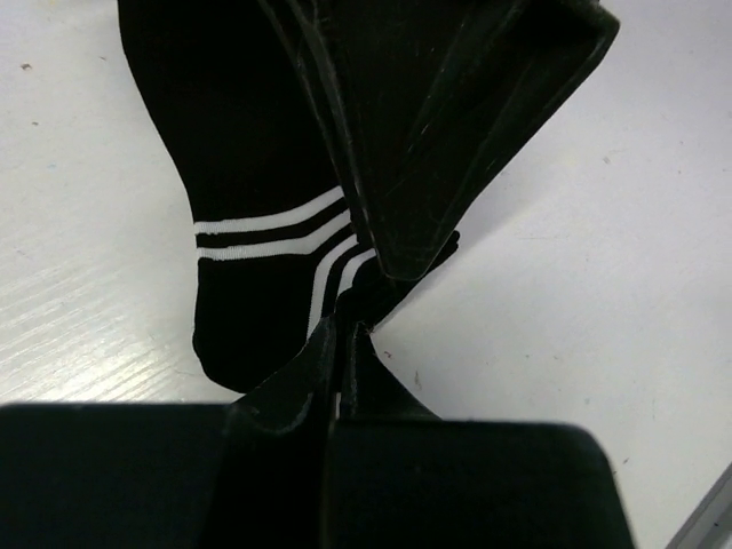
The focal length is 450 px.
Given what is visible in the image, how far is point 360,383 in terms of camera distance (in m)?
0.089

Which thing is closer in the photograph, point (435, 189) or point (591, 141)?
point (435, 189)

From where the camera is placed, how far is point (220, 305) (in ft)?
0.500

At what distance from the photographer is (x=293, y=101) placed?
17.6 cm

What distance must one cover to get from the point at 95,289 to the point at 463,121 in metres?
0.125

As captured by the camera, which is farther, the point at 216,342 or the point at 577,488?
the point at 216,342

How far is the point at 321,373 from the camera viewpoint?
9.5 centimetres

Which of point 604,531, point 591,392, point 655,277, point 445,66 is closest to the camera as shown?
point 604,531

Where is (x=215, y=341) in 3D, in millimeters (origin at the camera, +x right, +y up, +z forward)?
(-50, -21, 149)

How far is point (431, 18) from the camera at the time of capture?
0.093m

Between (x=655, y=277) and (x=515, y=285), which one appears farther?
(x=655, y=277)

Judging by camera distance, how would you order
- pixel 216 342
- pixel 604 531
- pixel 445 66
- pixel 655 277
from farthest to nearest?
pixel 655 277 > pixel 216 342 > pixel 445 66 > pixel 604 531

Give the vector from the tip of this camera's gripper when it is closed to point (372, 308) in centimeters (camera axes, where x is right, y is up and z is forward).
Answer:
(0.9, 0.6, 1.5)

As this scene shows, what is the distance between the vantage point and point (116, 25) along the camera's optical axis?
172mm

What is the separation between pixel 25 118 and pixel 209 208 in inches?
2.75

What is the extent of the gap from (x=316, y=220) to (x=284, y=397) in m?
0.099

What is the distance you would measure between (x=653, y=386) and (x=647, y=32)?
20.0 centimetres

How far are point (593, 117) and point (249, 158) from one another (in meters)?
0.172

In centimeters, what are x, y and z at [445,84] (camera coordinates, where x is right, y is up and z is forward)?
(1.8, 4.3, 10.0)

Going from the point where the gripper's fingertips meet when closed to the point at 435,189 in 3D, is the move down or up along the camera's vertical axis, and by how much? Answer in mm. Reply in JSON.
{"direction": "up", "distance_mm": 40}

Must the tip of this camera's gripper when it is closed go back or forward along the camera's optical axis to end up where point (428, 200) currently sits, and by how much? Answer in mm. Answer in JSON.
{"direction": "back", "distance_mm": 33}

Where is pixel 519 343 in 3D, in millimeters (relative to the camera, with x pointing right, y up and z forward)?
(62, -27, 179)

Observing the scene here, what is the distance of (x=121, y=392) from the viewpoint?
0.458 feet

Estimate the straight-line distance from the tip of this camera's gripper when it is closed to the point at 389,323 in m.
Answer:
0.024

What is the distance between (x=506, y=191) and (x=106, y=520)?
0.638ft

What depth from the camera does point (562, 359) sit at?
18.2 cm

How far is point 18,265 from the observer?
142mm
